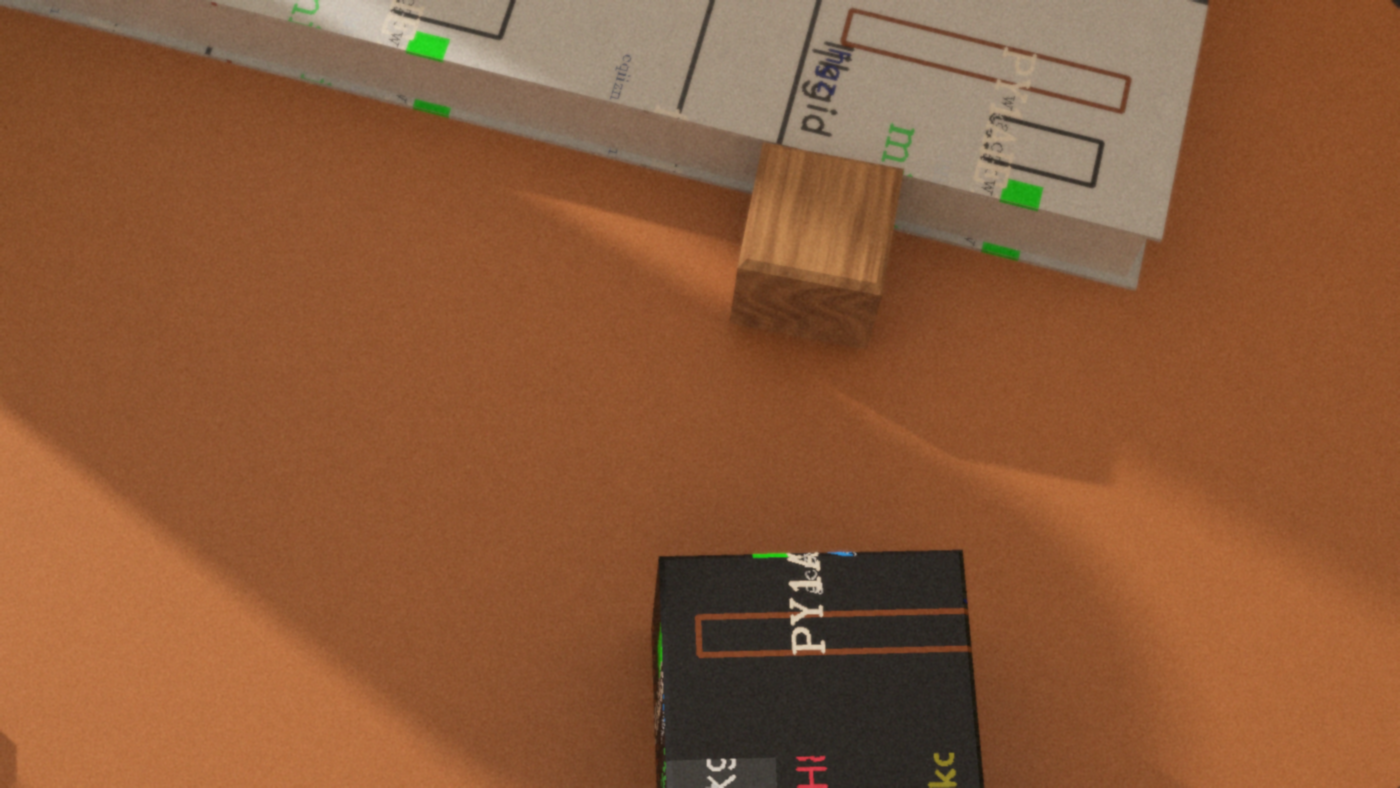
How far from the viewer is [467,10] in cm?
37.0

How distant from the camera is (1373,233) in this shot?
0.383m

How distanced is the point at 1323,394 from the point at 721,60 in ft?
0.369

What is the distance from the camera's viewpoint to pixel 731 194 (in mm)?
380

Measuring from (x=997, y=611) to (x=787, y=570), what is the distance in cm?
5.1

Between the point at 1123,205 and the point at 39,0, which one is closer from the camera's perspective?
the point at 1123,205

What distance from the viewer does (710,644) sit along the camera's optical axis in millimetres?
312

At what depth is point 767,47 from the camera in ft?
1.213

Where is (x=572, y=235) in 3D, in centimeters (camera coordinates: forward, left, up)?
(37.5, 2.1, 2.6)

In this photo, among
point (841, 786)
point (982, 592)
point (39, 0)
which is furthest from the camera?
point (39, 0)

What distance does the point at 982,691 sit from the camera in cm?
34.8

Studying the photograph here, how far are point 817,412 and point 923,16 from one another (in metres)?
0.068

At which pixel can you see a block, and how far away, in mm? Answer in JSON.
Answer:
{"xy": [816, 245], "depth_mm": 351}

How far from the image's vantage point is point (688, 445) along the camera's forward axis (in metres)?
0.362

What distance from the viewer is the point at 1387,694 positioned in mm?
351

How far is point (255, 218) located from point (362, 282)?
21 mm

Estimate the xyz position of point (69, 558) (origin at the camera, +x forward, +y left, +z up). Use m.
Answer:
(0.349, 0.097, -0.025)

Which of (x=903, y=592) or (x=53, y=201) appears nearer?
(x=903, y=592)
